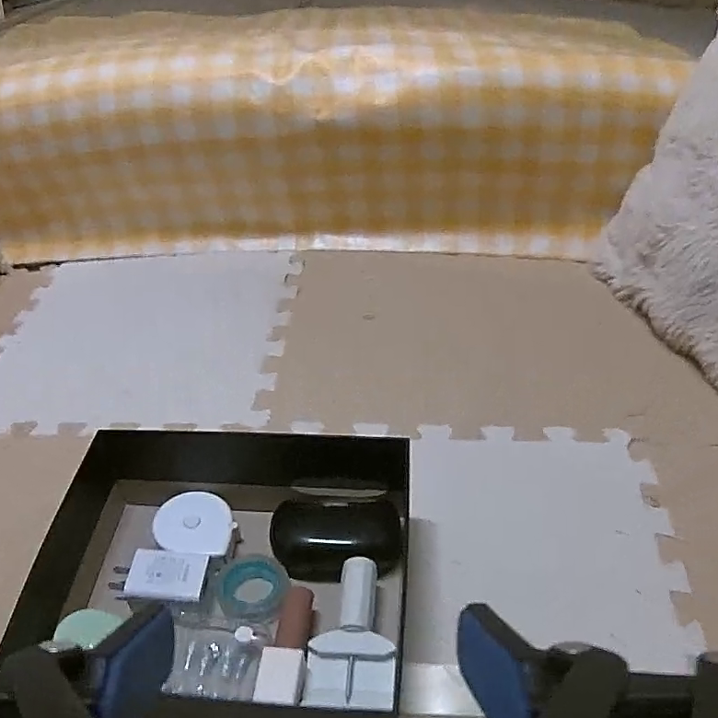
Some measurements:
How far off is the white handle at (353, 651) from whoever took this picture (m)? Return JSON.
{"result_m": 0.348}
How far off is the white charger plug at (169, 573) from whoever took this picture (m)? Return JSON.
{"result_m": 0.390}
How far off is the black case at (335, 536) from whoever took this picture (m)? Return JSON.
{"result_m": 0.401}
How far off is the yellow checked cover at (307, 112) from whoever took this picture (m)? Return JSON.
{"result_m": 0.591}
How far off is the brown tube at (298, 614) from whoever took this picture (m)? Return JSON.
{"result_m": 0.367}
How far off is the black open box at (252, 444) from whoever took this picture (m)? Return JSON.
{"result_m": 0.417}
